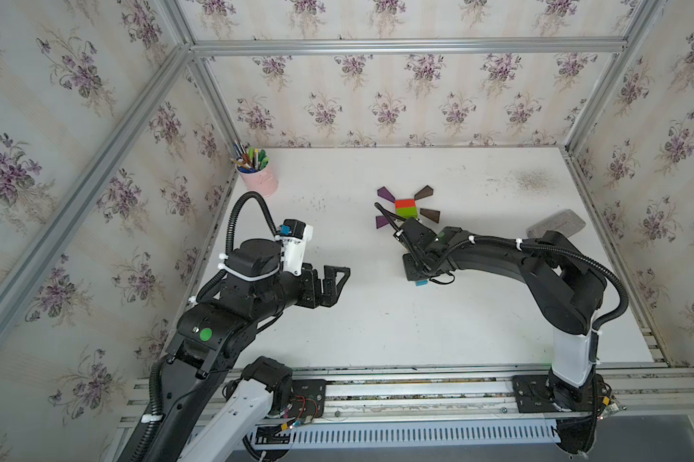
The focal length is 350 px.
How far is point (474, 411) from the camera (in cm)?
73.6
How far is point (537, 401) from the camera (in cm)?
73.5
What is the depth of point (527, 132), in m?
1.23
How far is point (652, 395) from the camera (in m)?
0.77
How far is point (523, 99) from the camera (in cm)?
114.1
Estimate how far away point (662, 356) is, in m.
0.82
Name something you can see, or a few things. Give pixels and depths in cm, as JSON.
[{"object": "purple triangle block", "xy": [384, 192], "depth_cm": 107.7}, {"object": "coloured pens bunch", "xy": [248, 160], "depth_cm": 104.3}, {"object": "aluminium mounting rail", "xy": [470, 395], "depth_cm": 76.2}]
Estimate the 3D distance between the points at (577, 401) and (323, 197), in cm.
80.1
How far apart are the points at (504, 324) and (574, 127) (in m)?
0.74
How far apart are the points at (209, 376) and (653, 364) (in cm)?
91.9
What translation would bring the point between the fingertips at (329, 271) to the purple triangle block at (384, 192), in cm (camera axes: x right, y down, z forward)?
9.1, -14.2, 39.2
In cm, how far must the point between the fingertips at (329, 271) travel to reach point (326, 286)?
9.9
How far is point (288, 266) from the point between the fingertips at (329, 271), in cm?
11.2
